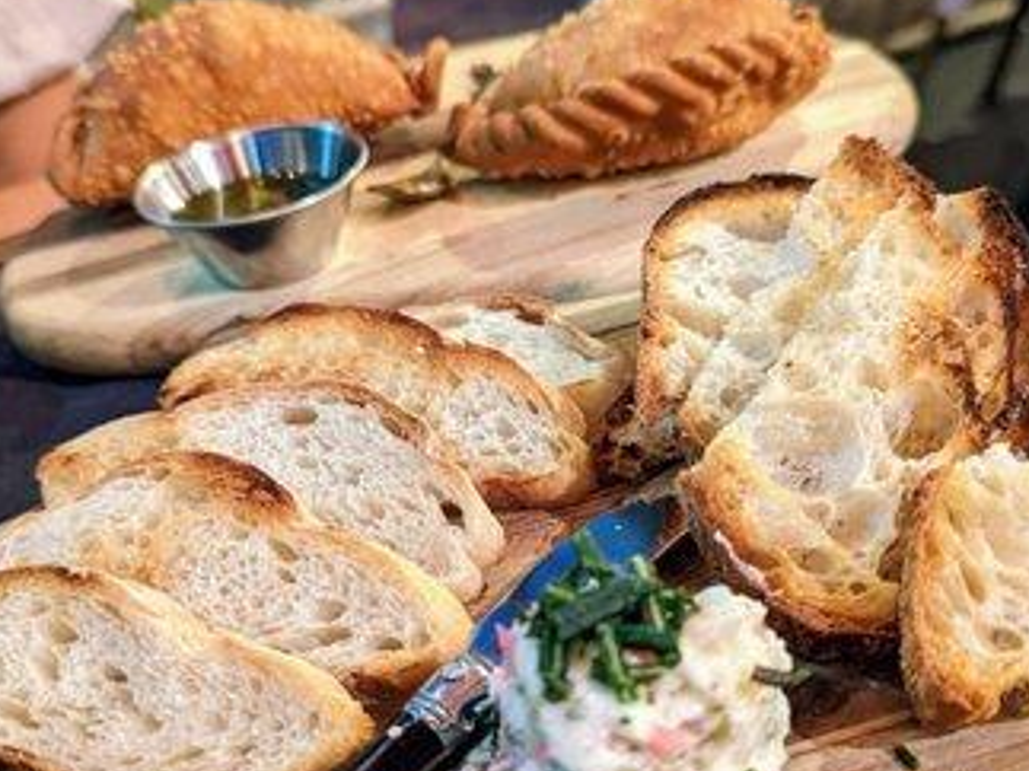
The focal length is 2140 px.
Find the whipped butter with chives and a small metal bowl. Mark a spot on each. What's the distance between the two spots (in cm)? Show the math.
Whipped butter with chives: pixel (622, 756), depth ≈ 37.6 cm
Small metal bowl: pixel (272, 227), depth ≈ 58.7 cm
Difference across the image ≈ 14.2 cm
Depth difference = 58.7 − 37.6 = 21.1 cm
Straight-line distance = √(difference across the image² + depth difference²) = √(14.2² + 21.1²) = 25.4 cm
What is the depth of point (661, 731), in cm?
37.6
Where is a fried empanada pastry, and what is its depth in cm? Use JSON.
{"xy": [227, 87], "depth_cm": 66.0}
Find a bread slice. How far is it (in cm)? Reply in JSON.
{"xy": [78, 702], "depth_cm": 43.6}
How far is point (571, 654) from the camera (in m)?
0.383
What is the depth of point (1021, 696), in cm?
41.2
